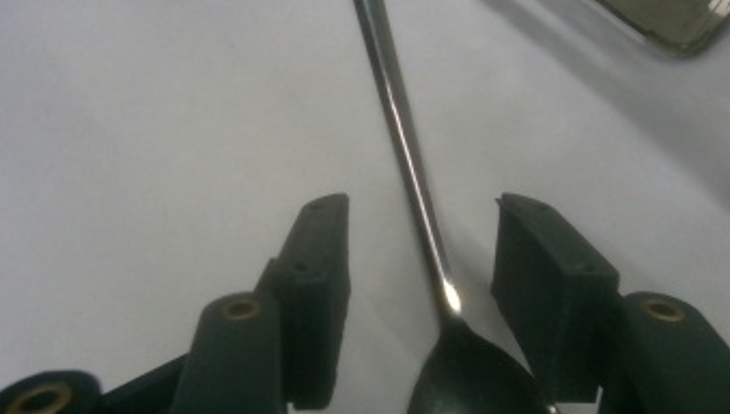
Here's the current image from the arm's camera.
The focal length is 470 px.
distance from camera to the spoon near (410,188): 13 centimetres
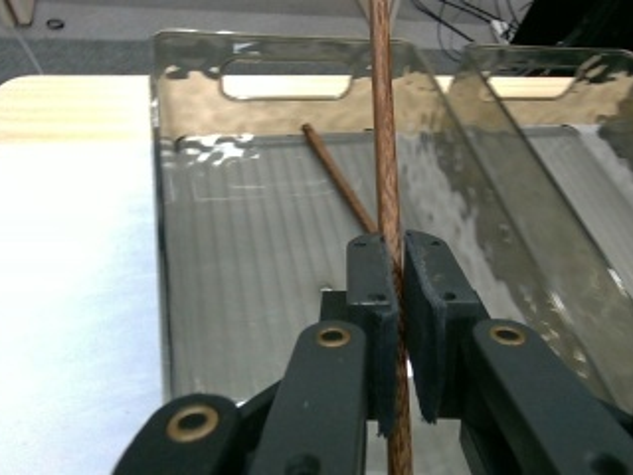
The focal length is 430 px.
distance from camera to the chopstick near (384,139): 12 centimetres
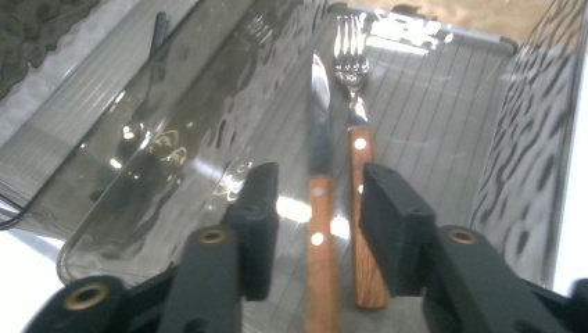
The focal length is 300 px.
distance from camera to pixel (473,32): 23 centimetres
